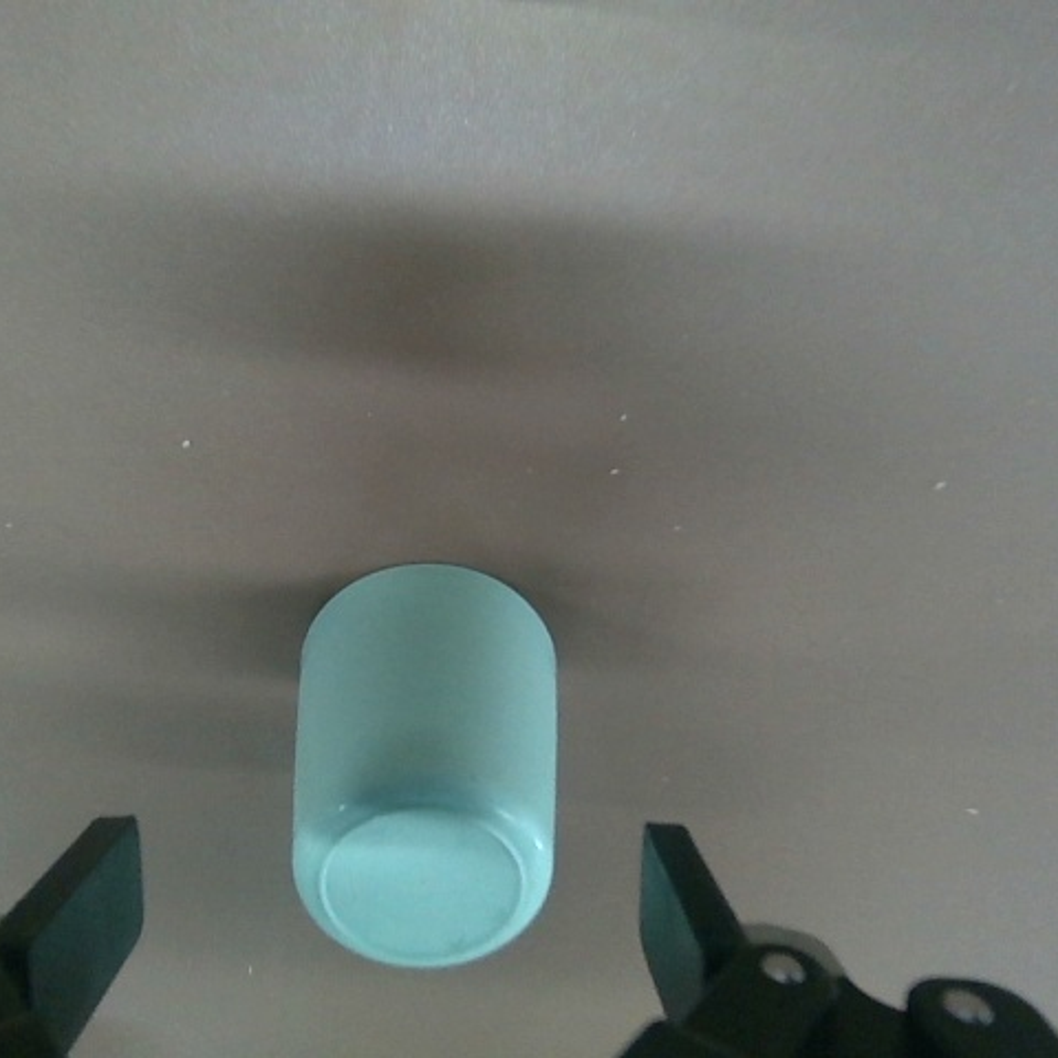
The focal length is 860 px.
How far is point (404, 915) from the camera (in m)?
0.182
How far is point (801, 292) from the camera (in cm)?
21.0
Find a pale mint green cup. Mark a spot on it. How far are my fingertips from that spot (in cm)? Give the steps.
Where the fingertips would meet: at (399, 842), depth ~ 16.4 cm
Pale mint green cup: at (428, 688), depth ~ 19.9 cm
Ahead = object depth - fingertip depth = 19.9 - 16.4 = 3.5 cm
Right of the fingertips ~ 0.5 cm
Down from the fingertips ~ -2.3 cm
Straight-line distance = sqrt(ahead**2 + right**2 + down**2) = sqrt(3.5**2 + 0.5**2 + (-2.3)**2) = 4.2 cm
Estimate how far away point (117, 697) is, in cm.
26.1
